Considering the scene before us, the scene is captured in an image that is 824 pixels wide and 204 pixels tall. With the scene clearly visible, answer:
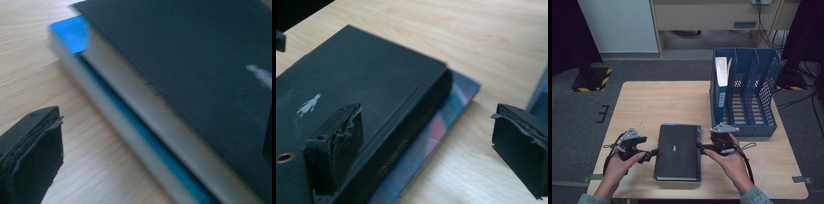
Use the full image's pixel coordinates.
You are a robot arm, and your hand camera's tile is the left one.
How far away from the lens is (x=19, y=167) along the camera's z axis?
0.06 meters

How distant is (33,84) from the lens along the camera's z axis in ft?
0.64

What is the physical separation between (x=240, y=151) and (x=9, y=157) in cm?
8.5

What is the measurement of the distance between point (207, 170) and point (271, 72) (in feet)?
0.24

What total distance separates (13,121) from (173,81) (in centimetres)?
11.8

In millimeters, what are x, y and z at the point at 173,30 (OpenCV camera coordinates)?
(24, -46, 155)

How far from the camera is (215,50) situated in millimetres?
150

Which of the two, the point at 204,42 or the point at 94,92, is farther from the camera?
the point at 94,92

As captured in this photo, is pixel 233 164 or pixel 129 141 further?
pixel 129 141

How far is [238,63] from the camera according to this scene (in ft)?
0.48

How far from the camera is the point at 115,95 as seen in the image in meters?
0.16

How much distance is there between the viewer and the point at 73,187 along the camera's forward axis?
15.7cm

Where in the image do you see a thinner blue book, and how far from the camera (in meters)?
(69,33), 0.185 meters

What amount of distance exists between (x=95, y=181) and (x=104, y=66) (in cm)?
7.7

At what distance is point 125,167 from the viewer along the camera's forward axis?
6.77 inches

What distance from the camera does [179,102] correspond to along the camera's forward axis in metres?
0.13

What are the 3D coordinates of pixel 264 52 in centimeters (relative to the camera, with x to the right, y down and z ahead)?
(8.5, -3.3, 16.2)

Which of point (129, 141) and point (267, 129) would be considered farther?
point (129, 141)
